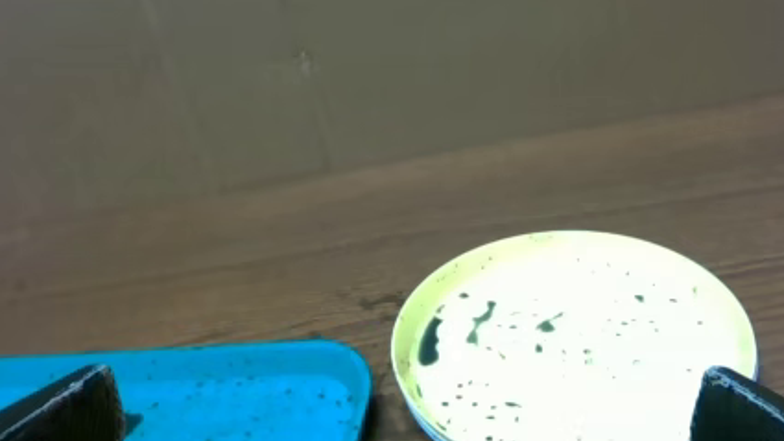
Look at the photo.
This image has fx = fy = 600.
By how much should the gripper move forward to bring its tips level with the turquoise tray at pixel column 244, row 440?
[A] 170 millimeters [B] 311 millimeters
A

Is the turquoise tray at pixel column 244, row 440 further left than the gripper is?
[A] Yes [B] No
A

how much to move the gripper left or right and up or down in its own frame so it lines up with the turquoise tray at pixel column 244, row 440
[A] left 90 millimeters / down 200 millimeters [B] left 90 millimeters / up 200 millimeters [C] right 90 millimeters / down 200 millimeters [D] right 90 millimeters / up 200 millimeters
A

